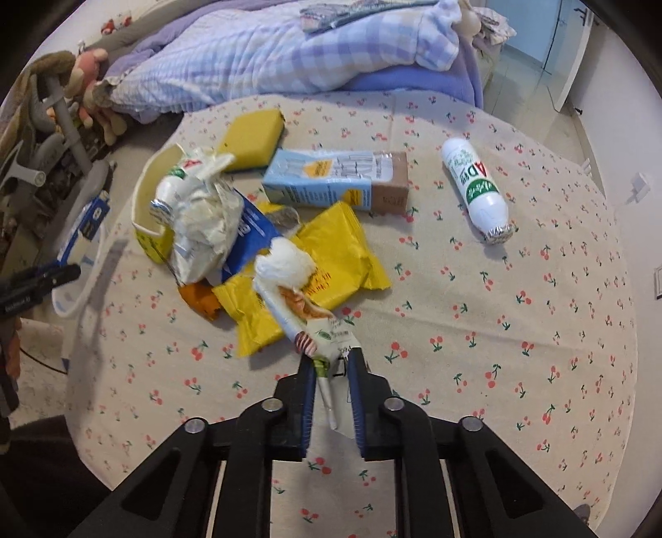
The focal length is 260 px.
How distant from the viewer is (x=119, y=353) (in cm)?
19.6

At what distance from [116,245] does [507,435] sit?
487 mm

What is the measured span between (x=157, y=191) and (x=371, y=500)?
1.060 ft

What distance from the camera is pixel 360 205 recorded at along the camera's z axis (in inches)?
8.63

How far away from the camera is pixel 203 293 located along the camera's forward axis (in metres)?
0.19

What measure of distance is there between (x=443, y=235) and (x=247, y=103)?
1.220 feet

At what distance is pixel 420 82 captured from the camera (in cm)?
25.0

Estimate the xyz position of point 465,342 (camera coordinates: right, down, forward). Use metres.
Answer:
(0.104, 0.040, 0.180)

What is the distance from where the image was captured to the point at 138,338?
7.87 inches

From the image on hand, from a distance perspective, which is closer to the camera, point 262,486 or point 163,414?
point 262,486

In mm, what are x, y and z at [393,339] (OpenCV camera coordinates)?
(45, 36, 185)

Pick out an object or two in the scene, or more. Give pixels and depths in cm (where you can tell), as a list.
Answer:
- yellow sponge [253, 137]: 23.6 cm
- yellow wrapper [339, 257]: 19.1 cm
- light blue milk carton [331, 182]: 19.8 cm
- tissue wad [286, 265]: 17.5 cm
- white pecan snack bag [306, 319]
- white bottle [476, 190]: 19.0 cm

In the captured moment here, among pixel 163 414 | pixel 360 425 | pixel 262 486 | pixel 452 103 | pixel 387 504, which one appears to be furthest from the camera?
pixel 452 103

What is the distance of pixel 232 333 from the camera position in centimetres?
19.5

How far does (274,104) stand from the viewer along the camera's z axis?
0.31 metres

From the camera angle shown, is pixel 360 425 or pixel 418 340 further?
pixel 418 340

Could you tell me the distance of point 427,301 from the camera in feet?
0.63

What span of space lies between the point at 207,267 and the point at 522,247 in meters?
0.29
